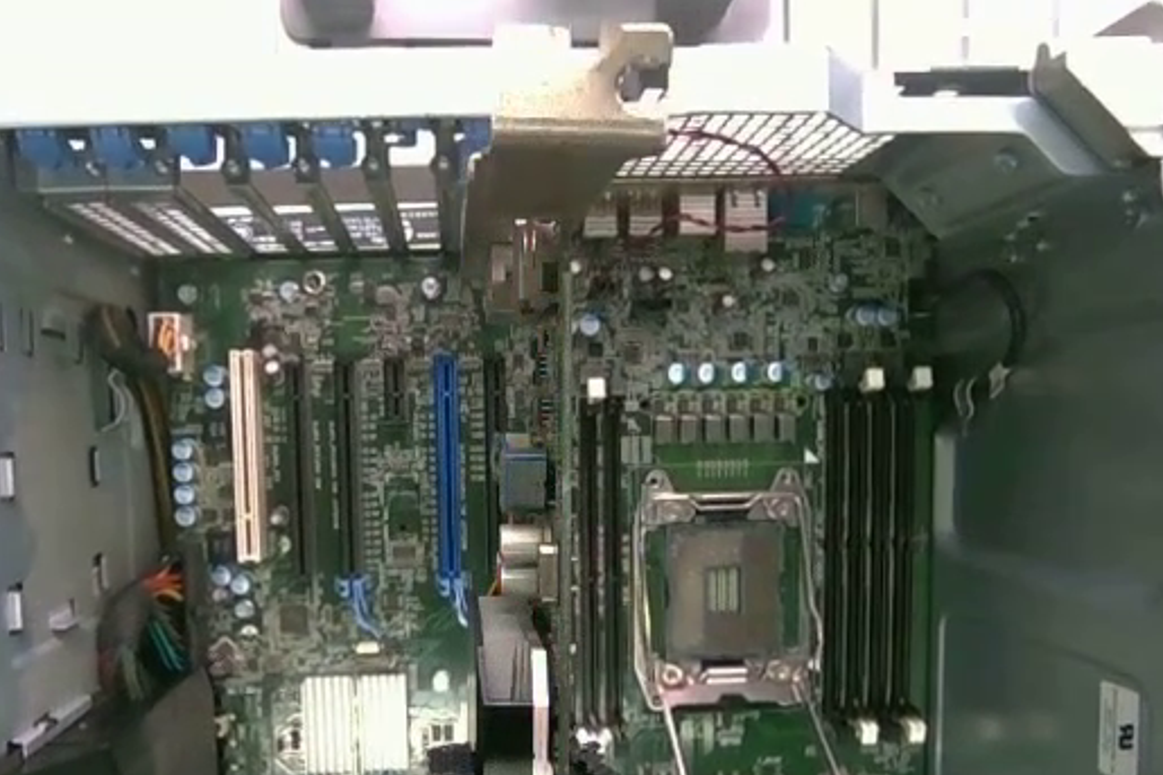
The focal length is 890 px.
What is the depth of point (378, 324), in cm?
37.1
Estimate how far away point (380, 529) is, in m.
0.376
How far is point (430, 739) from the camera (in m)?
0.381
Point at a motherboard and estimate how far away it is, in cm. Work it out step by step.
Pixel: (667, 453)
Endpoints: (191, 553), (927, 528)
Span in the image = sqrt((927 - 191)^2 + (553 - 528)^2) = 736 px
Real span: about 31.3 cm
Depth = focal length * real span / span in the image = 890 * 31.3 / 736 = 37.8 cm
